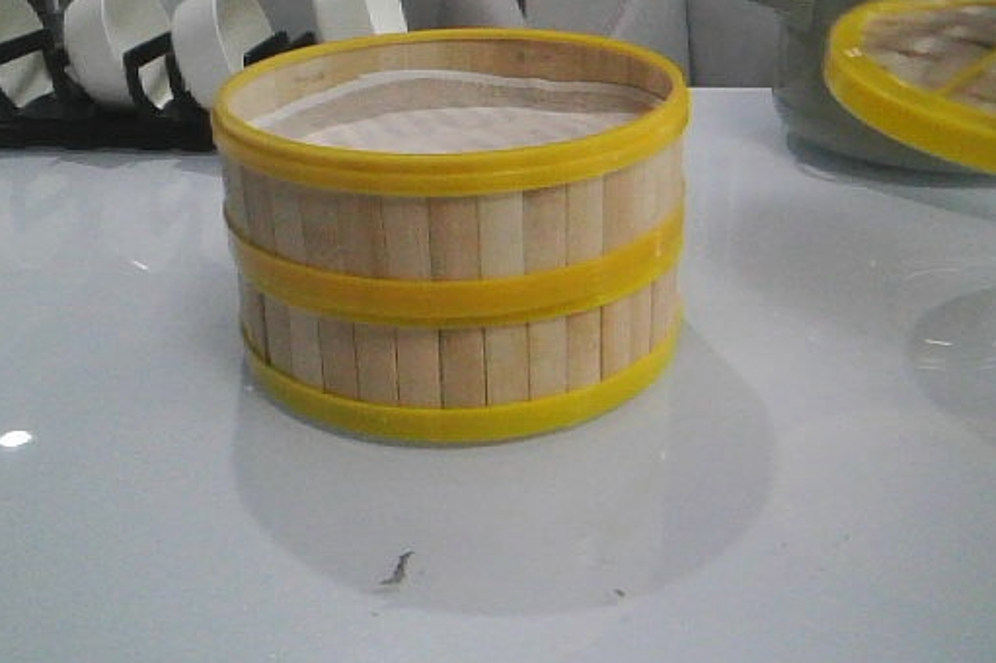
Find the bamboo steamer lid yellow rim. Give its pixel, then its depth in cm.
(979, 75), 42.3 cm
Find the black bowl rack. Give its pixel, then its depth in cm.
(30, 96), 85.1 cm
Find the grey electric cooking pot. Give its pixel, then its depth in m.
(807, 102), 0.716 m
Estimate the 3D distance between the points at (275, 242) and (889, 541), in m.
0.261
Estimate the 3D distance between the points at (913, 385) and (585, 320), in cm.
16.8
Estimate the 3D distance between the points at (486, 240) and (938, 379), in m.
0.237
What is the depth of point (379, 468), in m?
0.393
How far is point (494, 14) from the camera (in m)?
1.023
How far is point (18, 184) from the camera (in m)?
0.720
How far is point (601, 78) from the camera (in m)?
0.519
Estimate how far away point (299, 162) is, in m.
0.364
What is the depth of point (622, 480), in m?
0.385
